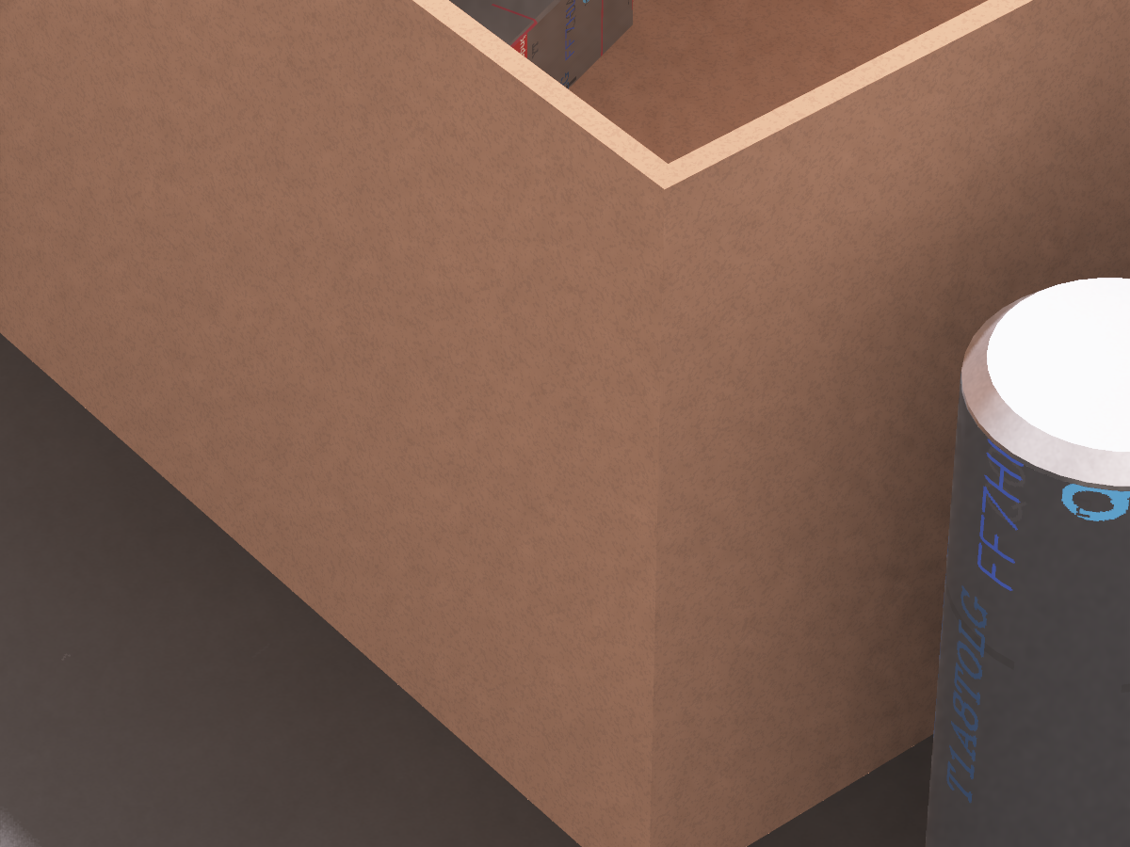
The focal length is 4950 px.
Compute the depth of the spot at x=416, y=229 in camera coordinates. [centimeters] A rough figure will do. 88
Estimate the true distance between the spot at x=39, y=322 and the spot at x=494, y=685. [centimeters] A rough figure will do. 15
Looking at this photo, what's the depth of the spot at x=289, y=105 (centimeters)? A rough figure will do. 90
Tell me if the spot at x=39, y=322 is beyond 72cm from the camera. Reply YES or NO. YES
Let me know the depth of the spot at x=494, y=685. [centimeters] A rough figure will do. 93
